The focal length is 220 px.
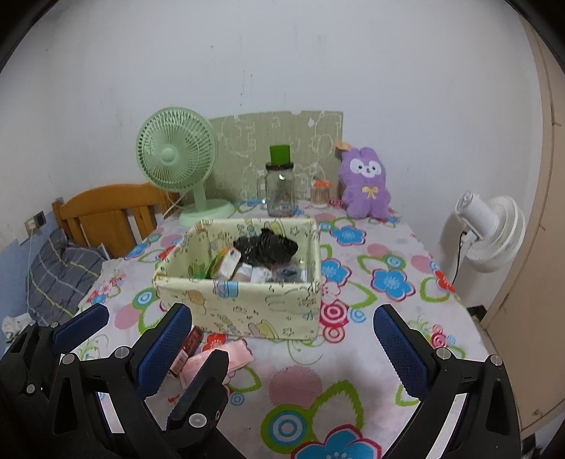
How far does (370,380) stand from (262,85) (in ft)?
2.344

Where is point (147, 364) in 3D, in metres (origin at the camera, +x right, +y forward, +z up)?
(-0.050, 0.058, -0.049)

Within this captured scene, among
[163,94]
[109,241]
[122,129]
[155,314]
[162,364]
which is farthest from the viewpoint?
[109,241]

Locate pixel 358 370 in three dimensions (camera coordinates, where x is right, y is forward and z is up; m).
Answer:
(0.088, 0.203, -0.160)

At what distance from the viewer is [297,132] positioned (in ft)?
2.015

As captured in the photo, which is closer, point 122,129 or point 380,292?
point 380,292

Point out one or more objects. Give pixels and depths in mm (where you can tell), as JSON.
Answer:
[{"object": "green lid", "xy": [280, 155], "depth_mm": 523}, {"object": "white fan", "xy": [491, 230]}, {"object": "pale green fabric bin", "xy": [248, 305], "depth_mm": 223}, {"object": "pink pack", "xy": [239, 353], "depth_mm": 230}, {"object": "green desk fan", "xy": [177, 159], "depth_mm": 442}, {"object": "black crumpled bag", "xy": [266, 247], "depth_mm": 304}]

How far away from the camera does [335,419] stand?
0.154 metres

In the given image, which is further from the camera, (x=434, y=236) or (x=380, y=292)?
(x=434, y=236)

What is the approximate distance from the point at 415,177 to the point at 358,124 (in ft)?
0.859

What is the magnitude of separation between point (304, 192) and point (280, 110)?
0.887 feet

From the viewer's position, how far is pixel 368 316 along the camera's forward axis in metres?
0.275

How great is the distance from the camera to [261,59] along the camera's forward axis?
0.510 metres

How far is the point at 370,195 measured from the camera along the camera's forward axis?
53.4 cm

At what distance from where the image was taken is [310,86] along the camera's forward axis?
54.4cm

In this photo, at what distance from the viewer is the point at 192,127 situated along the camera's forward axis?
1.378 ft

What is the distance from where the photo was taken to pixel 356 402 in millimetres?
168

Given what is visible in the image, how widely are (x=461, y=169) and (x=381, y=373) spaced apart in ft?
2.548
